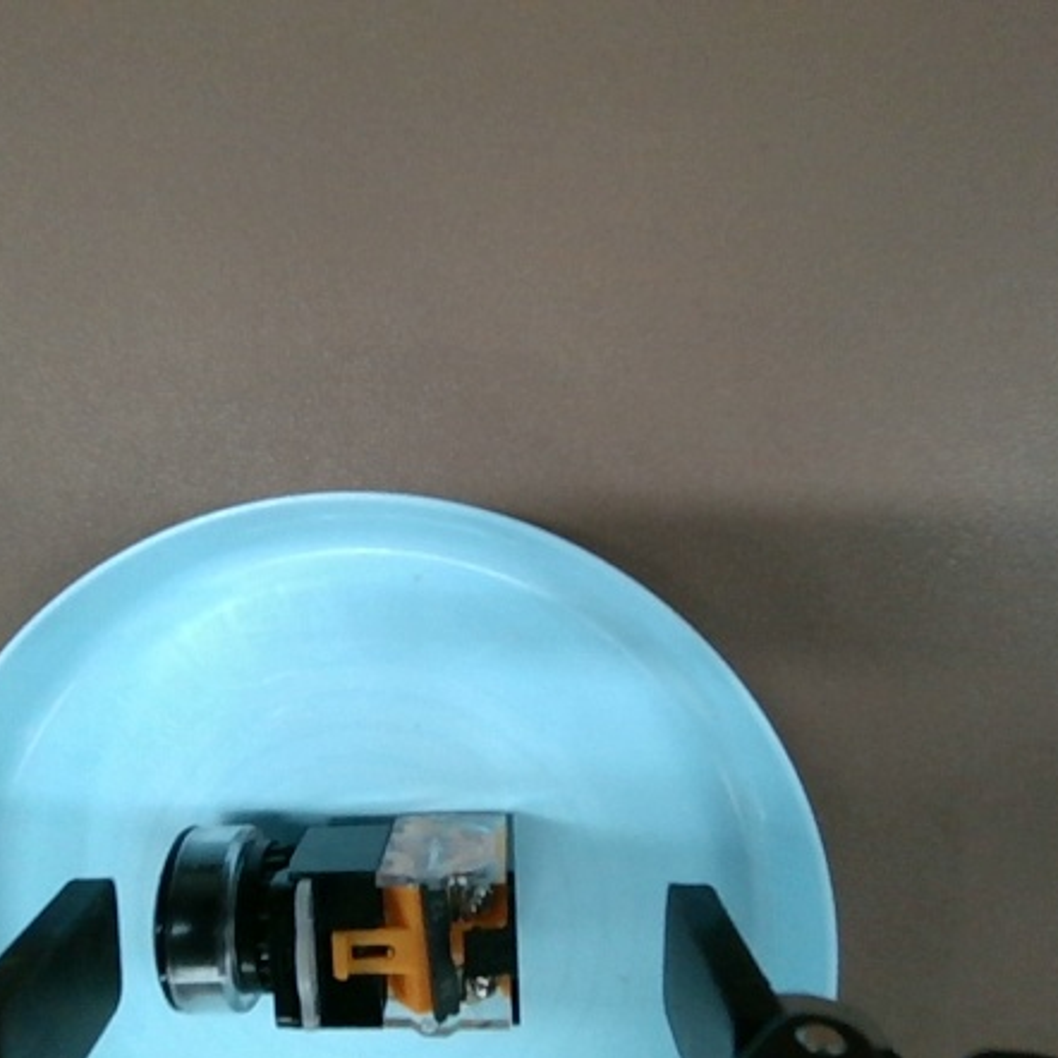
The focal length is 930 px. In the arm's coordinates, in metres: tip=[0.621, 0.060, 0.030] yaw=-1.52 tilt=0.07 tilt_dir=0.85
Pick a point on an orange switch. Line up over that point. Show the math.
Orange switch: pixel (372, 951)
Where the gripper would land: (392, 935)
Gap right in the image ≈ -0.003 m
Gap up in the image ≈ -0.004 m
Image right, in the arm's axes = (cos(yaw), sin(yaw)) = (cos(-1.52), sin(-1.52)) = (0.051, -0.999)
Image up, in the arm's axes = (-sin(yaw), cos(yaw)) = (0.999, 0.051)
Move = gap right × image right + gap up × image up = -0.003 × (0.051, -0.999) + (-0.004) × (0.999, 0.051) = (-0.004, 0.003) m
New position = tip + move = (0.621, 0.060) + (-0.004, 0.003) = (0.617, 0.063) m
Length of the move = √((-0.004)² + 0.003²) = 0.005 m
Lined up before moving (within 0.02 m)? 0.005 < 0.02, so yes
